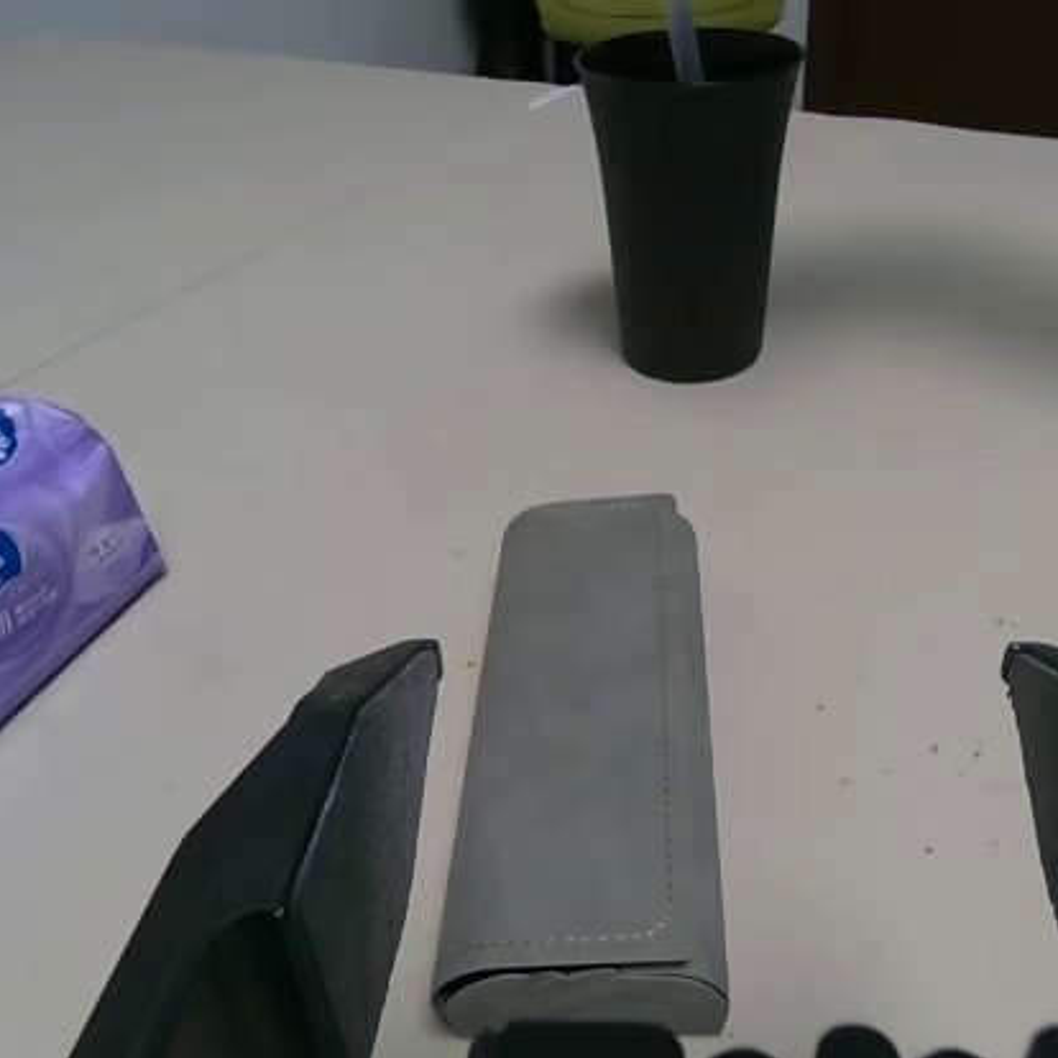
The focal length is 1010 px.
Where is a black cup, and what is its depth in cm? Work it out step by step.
Pixel: (688, 152)
Edges: (690, 85), (690, 382)
Apparent size = 382 - 85 = 297 px
Physical size: about 11.1 cm
Distance = focal length * physical size / apparent size = 1010 * 11.1 / 297 = 37.7 cm
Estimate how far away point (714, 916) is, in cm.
20.7
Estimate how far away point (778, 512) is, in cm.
34.0
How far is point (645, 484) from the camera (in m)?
0.356
